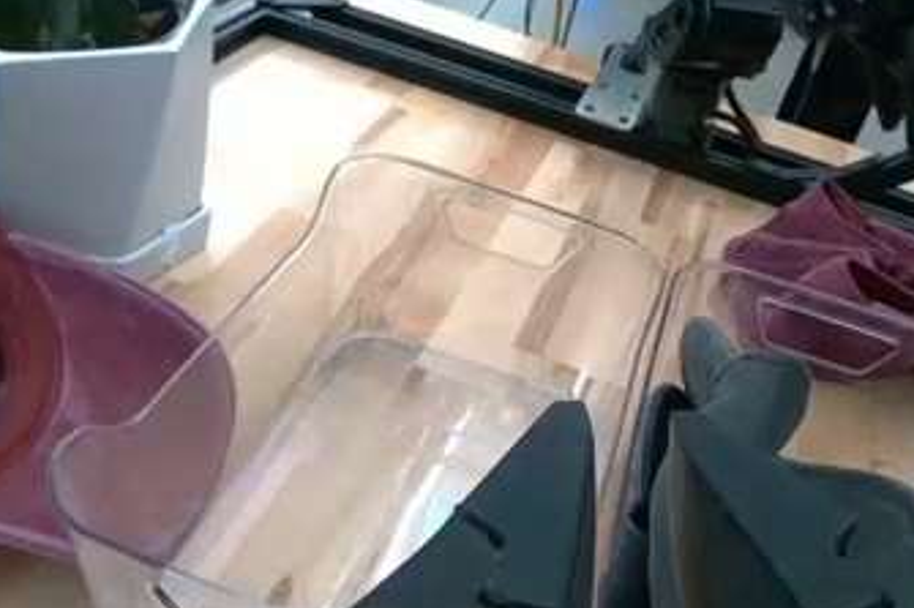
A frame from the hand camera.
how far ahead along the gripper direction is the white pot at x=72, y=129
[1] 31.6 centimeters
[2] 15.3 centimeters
[1]
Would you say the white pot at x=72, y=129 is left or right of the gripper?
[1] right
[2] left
[2]
